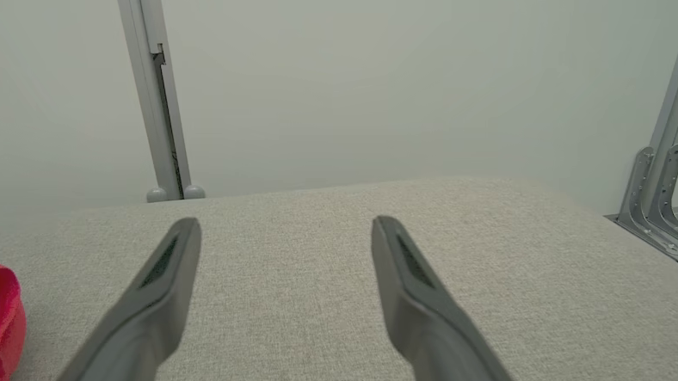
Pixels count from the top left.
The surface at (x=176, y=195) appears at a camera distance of 81.2 centimeters.
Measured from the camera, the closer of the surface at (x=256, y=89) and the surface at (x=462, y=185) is the surface at (x=462, y=185).
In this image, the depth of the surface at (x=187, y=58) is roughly 69.5 centimeters.
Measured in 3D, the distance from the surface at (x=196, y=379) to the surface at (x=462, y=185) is 37.6 centimeters.
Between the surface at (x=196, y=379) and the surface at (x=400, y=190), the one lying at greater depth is the surface at (x=400, y=190).
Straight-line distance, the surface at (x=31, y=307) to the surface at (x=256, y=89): 53.6 centimeters.
